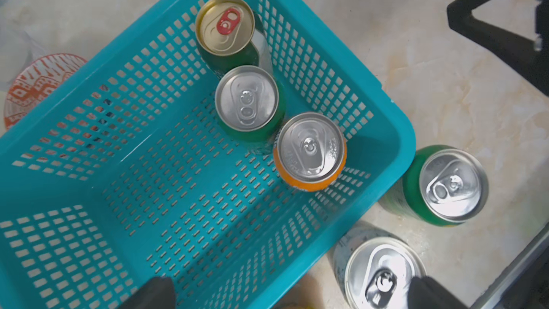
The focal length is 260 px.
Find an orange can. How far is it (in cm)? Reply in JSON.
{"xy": [310, 148], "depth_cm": 20.5}
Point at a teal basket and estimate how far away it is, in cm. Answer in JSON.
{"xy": [115, 193], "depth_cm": 32.0}
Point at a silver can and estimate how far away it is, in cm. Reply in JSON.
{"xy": [376, 264], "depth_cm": 16.7}
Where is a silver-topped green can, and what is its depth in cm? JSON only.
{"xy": [440, 191], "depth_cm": 20.4}
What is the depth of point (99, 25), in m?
0.359
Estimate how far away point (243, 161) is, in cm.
31.8
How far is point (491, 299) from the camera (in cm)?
29.0
